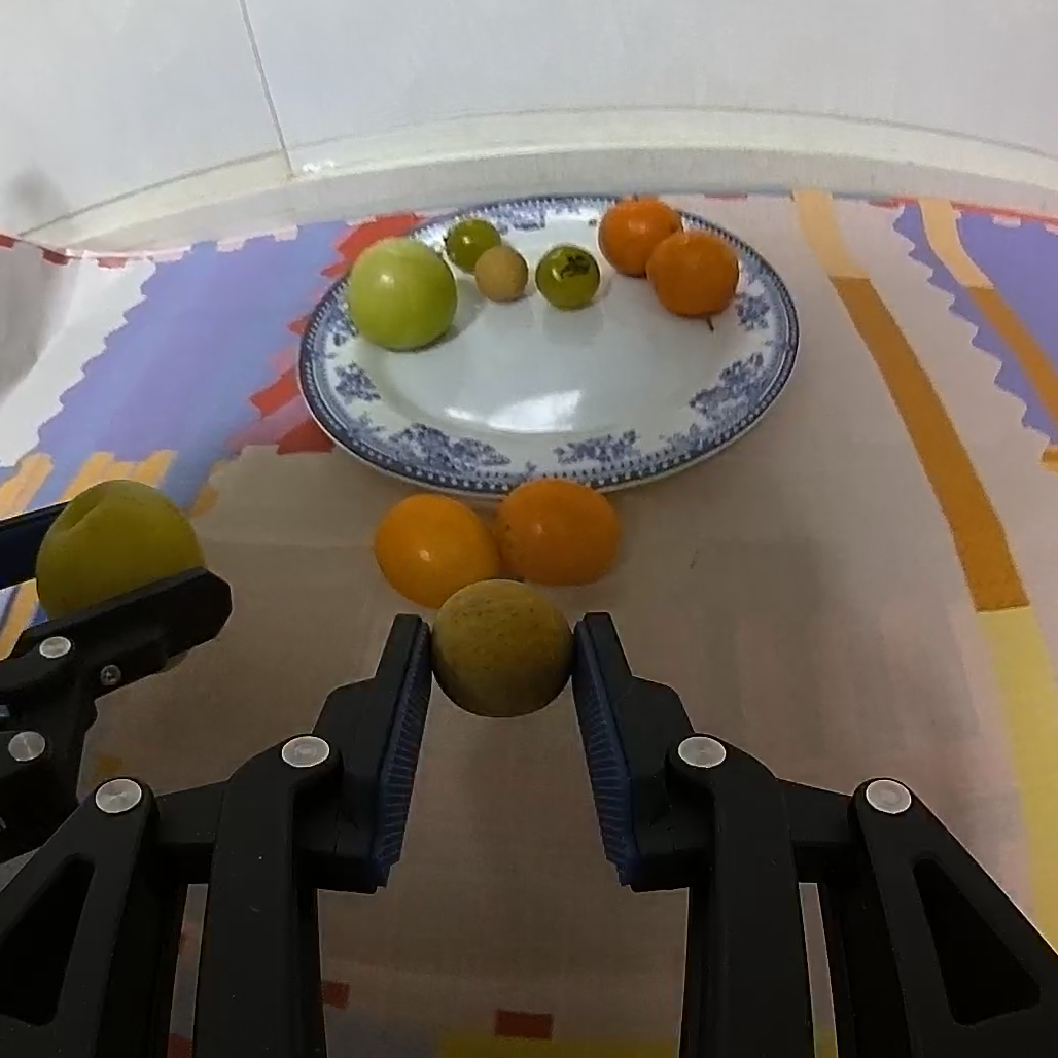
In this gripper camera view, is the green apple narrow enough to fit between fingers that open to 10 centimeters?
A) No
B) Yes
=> B
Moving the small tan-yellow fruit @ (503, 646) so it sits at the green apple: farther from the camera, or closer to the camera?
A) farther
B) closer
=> A
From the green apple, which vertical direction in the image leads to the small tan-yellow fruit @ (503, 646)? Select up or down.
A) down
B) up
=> A
